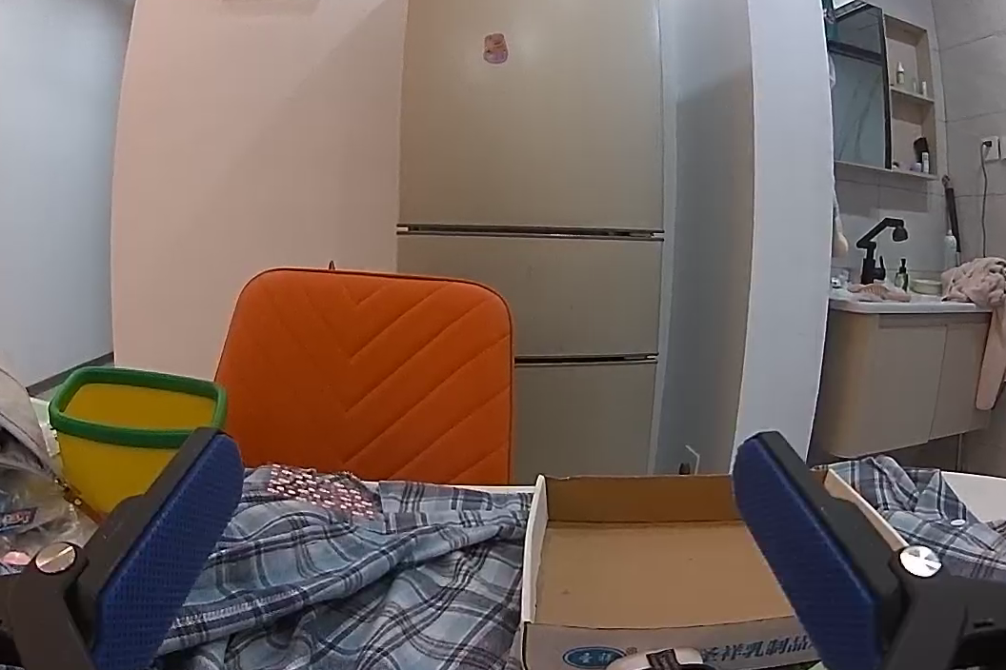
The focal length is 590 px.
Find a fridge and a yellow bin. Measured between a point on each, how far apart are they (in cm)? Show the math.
Fridge: at (531, 64), depth ≈ 108.0 cm
Yellow bin: at (96, 407), depth ≈ 38.5 cm
Offset across the image ≈ 64.0 cm
Depth offset = 108.0 − 38.5 = 69.5 cm
Distance = √(offset across the image² + depth offset²) = √(64.0² + 69.5²) = 94.5 cm
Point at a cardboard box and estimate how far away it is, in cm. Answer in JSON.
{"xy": [631, 566], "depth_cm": 35.0}
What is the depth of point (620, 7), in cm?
109.1
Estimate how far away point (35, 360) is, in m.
2.426
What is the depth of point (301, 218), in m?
1.556
